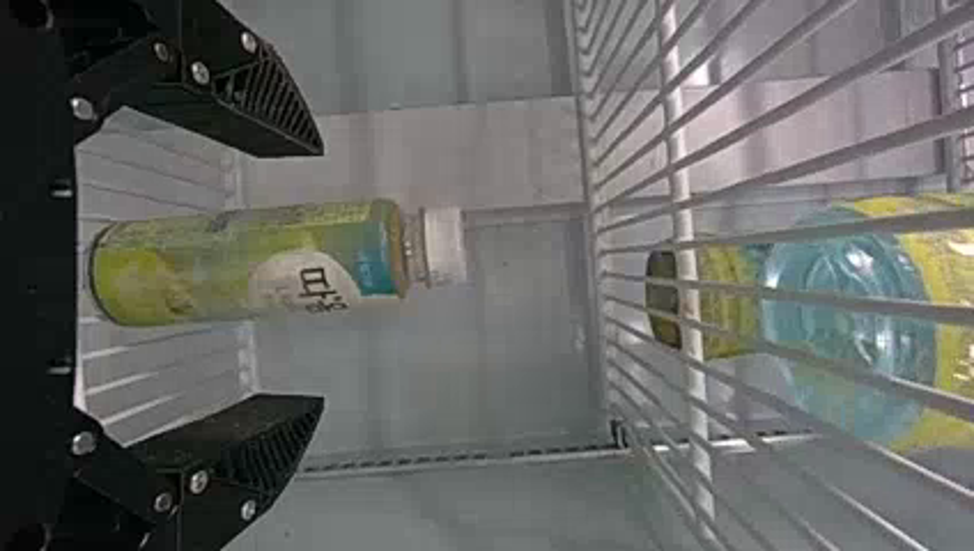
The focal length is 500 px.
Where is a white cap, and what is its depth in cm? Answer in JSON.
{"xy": [442, 219], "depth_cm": 24.6}
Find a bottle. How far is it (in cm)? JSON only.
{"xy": [315, 258], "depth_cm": 23.2}
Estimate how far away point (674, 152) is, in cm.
22.0
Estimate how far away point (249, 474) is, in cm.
13.2
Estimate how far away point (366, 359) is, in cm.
40.5
